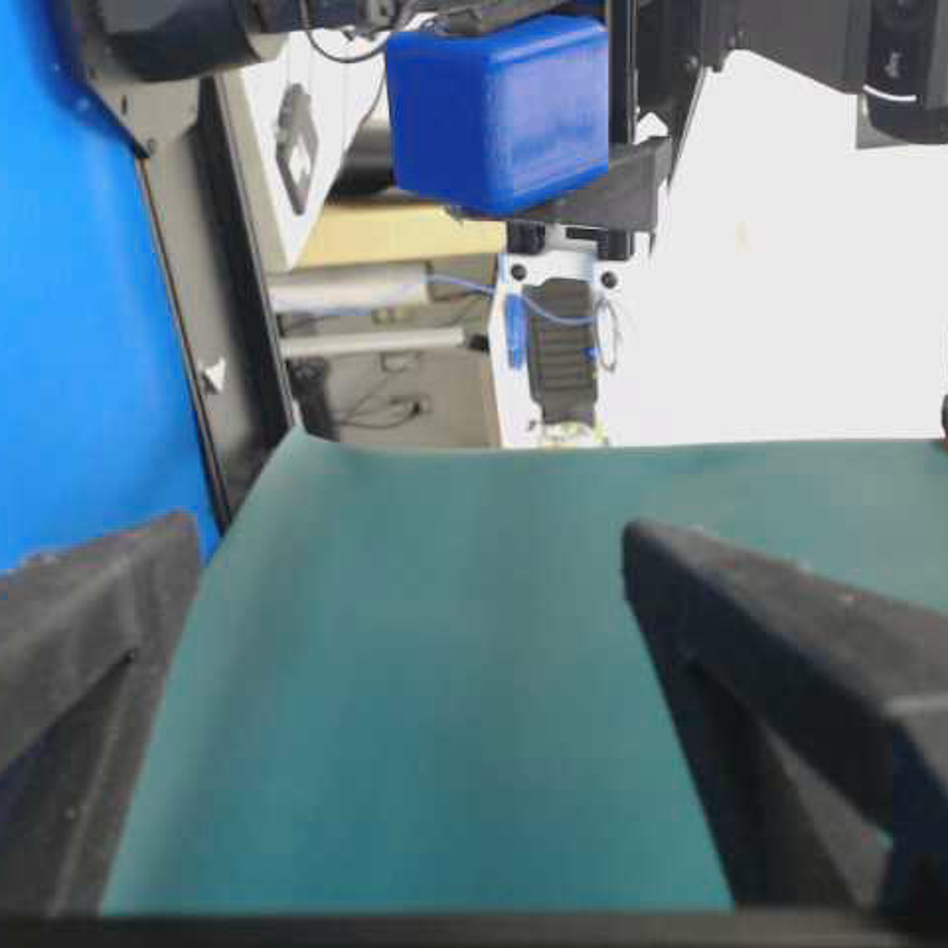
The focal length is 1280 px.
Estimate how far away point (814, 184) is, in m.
2.968
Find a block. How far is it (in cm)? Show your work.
Location: (500, 107)
Opposite edges: (391, 126), (606, 110)
Size in pixels = √((606 − 391)² + (126 − 110)²) = 216 px
Real size ≈ 5.3 cm
Depth = focal length × real size / size in pixels = 1280 × 5.3 / 216 = 31.4 cm
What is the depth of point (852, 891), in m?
0.115
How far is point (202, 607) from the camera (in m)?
0.805
